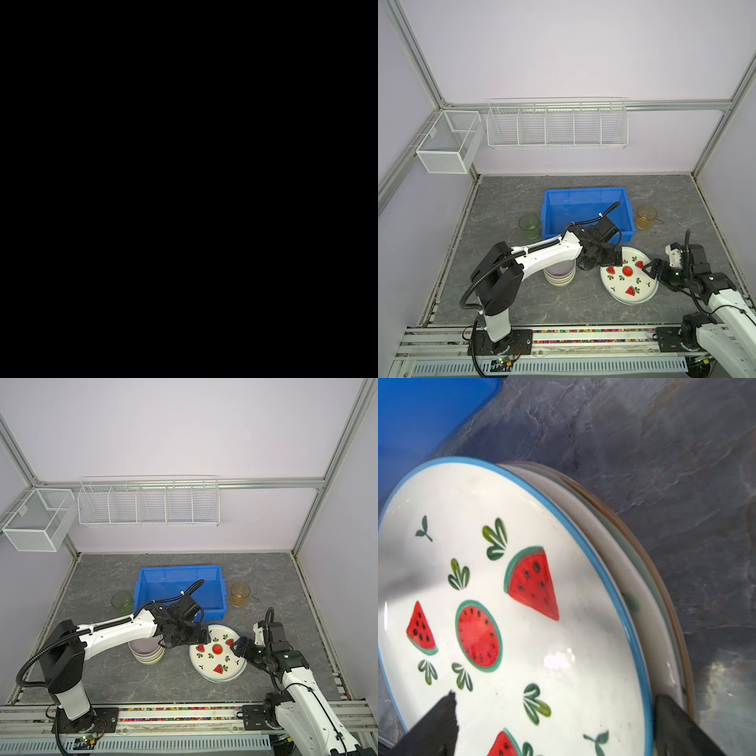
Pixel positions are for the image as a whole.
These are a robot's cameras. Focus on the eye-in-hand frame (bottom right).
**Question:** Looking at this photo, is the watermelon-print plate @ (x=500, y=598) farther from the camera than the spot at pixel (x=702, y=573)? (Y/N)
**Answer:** Y.

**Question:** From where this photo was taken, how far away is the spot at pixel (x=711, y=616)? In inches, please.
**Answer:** The spot at pixel (x=711, y=616) sits about 4.8in away.

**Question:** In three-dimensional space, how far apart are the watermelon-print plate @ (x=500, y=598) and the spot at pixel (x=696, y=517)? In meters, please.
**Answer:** roughly 0.107m

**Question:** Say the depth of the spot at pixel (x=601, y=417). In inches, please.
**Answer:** Somewhere near 5.3in.

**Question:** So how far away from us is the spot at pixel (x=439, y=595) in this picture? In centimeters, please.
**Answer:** Depth: 18.3cm.

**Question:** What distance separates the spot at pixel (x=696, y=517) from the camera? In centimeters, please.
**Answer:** 11.9cm from the camera.

